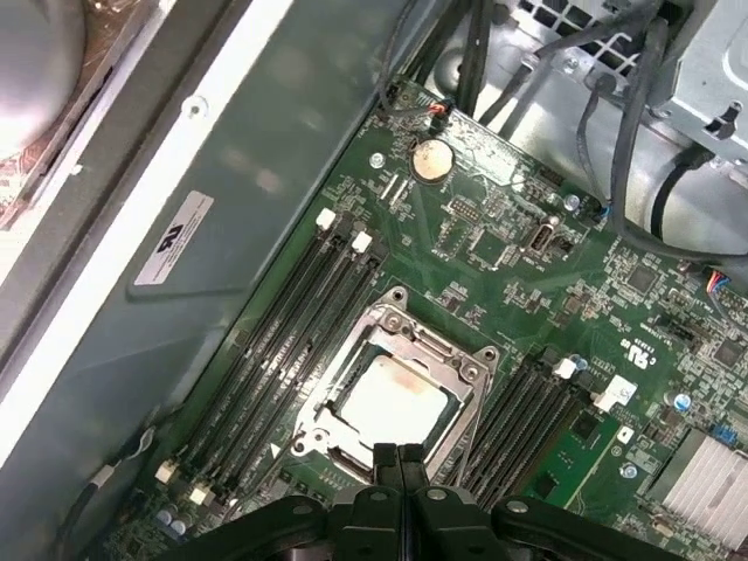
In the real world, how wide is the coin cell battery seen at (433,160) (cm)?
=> Approximately 2.0cm
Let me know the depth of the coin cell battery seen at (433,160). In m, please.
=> Approximately 0.230m
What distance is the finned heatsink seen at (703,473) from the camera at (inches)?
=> Approximately 8.9in
